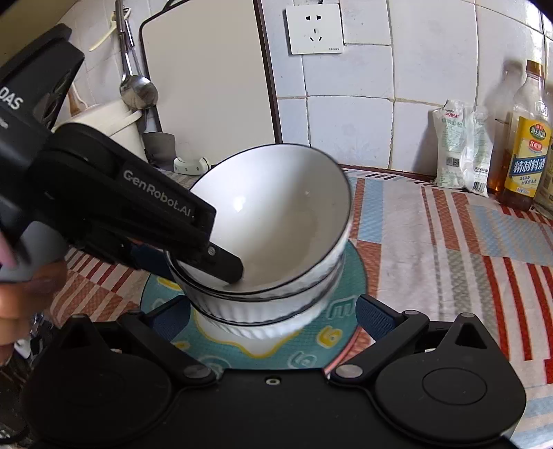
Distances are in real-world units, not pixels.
Q1. distance pixel (446, 316) and pixel (424, 222)
A1. 14.5 centimeters

Q2. is there a plate here
(yes/no)
A2. yes

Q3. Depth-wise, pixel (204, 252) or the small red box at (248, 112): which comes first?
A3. not found

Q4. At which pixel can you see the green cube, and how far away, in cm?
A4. not visible

